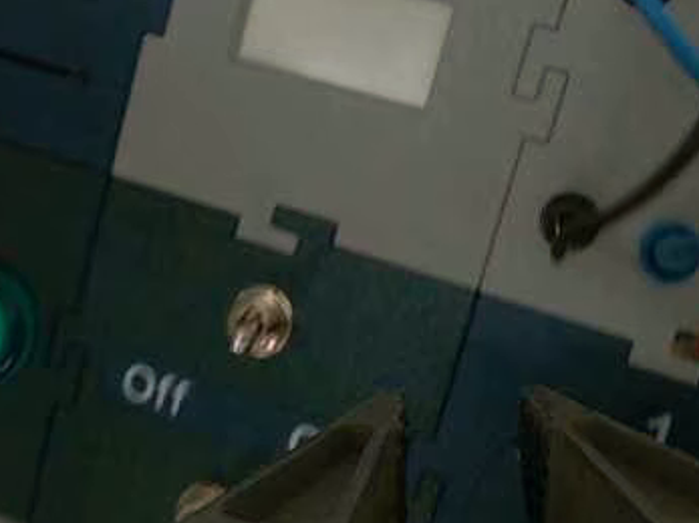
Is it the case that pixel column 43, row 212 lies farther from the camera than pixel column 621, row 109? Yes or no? yes
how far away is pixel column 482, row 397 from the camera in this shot 19.8 centimeters
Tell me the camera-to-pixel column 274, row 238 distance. 21.1 centimeters
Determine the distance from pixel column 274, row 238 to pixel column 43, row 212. 6.4 centimeters
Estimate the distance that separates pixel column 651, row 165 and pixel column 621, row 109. 1.4 centimeters
